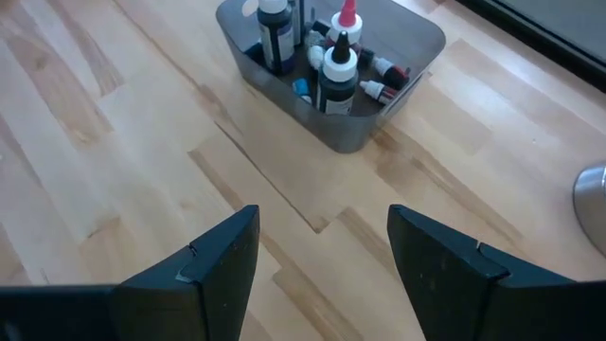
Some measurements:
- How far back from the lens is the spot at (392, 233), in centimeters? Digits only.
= 10.8
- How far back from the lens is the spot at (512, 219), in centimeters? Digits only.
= 29.9
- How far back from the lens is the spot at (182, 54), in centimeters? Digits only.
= 38.6
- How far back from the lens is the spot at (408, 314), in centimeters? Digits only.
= 26.5
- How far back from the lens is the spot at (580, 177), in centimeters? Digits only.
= 31.1
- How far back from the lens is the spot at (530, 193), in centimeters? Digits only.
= 31.0
